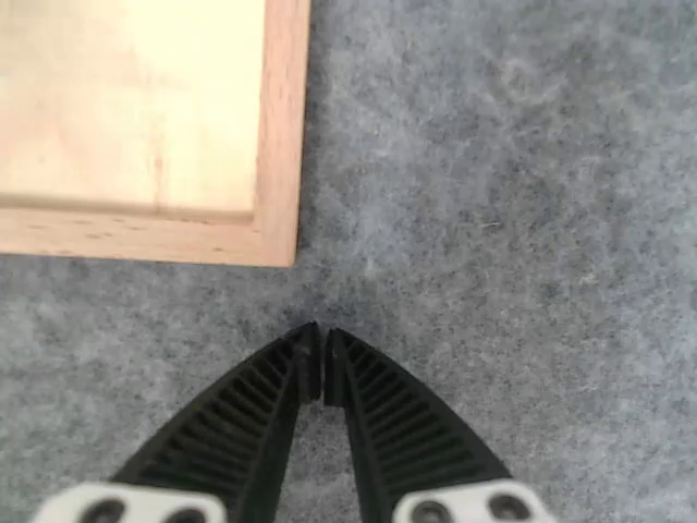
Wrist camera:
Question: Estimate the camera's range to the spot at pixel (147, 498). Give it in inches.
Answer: about 2.7 in

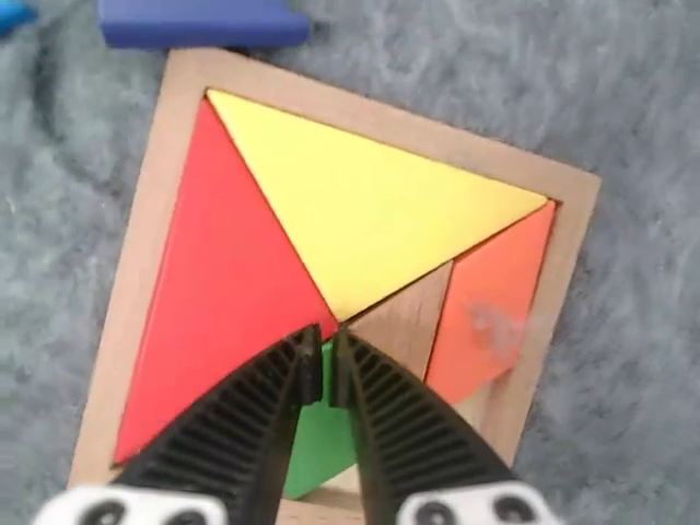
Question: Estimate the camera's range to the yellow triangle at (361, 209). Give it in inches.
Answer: about 5.6 in

